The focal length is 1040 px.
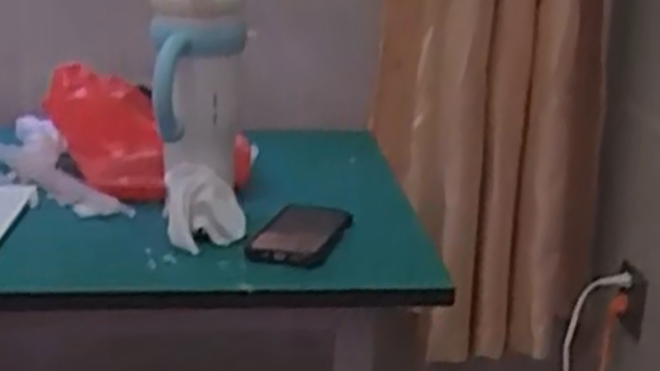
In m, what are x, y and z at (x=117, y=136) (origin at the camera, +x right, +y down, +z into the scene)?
(-0.245, -0.057, 1.201)

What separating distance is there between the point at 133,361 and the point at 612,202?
2.612ft

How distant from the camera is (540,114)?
153.4 centimetres

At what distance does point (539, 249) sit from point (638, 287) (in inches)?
6.18

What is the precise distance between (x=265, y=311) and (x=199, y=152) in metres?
0.217

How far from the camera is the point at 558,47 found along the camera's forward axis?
4.920 ft

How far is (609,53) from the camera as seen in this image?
1594 mm

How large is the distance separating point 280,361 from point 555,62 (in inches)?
25.31

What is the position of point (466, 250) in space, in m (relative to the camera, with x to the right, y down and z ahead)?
(0.214, 0.102, 1.629)

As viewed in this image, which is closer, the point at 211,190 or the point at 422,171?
the point at 211,190

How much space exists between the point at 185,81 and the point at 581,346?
80.7 centimetres

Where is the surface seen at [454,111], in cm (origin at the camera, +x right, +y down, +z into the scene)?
(19.0, -11.3, 159.2)

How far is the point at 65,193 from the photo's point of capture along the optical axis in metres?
1.196

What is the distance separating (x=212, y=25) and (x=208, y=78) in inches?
2.29

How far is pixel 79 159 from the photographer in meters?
1.230

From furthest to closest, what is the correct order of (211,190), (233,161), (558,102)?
(558,102) > (233,161) > (211,190)

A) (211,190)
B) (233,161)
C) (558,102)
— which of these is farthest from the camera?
(558,102)

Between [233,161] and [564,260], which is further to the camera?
[564,260]

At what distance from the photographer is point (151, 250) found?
107.4 cm

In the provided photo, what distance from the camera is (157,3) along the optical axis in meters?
1.109

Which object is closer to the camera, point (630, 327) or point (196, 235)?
point (196, 235)

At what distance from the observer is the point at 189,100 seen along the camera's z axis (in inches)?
44.51

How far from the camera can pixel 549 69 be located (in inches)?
59.32
